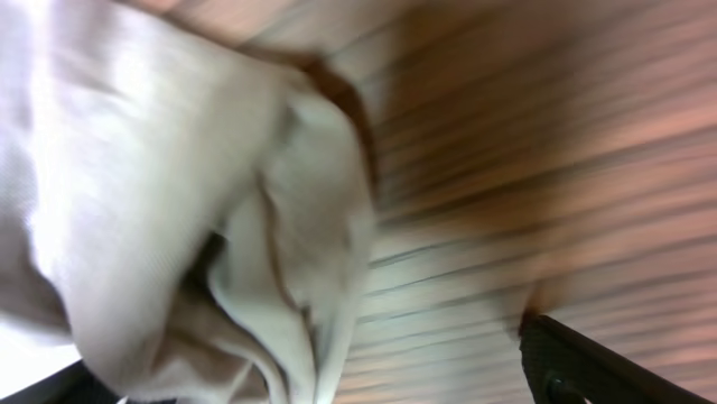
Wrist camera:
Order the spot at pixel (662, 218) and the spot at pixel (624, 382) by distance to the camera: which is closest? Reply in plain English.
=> That would be the spot at pixel (624, 382).
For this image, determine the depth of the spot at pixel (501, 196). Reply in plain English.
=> 8.6 cm.
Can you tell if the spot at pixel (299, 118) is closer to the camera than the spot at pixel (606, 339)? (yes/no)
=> Yes.
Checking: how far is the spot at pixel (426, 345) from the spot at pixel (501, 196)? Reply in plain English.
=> 5.1 cm
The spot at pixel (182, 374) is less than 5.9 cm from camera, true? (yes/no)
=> No.
